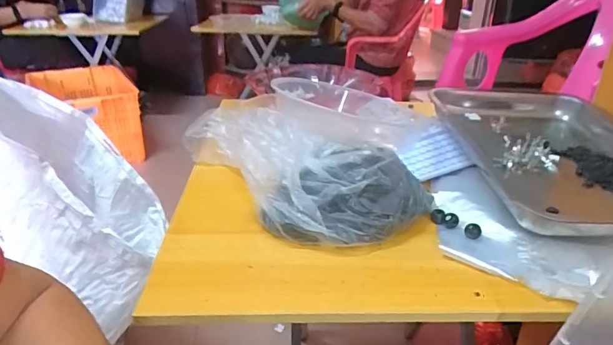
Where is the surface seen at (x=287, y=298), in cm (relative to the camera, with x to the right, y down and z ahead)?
(-1.7, 11.2, 38.6)

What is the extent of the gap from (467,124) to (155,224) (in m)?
0.545

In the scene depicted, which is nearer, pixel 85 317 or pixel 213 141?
pixel 85 317

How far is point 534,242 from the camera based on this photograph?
448mm

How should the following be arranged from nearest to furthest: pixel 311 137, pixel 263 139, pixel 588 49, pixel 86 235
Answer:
pixel 263 139
pixel 311 137
pixel 86 235
pixel 588 49

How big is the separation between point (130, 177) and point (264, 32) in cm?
163.5

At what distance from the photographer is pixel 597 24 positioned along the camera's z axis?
1323 millimetres

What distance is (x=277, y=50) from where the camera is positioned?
8.507ft

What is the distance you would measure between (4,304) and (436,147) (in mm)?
533

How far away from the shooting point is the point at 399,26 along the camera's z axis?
1980 millimetres

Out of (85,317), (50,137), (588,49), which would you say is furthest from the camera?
(588,49)

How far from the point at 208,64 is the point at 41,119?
6.413 ft

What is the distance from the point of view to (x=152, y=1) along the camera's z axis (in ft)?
7.579

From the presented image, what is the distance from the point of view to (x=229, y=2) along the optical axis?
8.638 feet

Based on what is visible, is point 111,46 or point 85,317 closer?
point 85,317

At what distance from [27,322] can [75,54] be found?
6.528 ft

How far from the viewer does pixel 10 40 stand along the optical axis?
5.939 ft

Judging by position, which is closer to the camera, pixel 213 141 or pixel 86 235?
pixel 213 141

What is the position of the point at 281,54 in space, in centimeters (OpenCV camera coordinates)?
(-15.3, -71.1, 260.8)

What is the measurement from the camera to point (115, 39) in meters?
1.994

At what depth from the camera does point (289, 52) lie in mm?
2434

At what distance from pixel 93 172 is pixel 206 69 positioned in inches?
74.53

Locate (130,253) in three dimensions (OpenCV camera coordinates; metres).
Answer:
(-0.268, 0.123, 0.655)
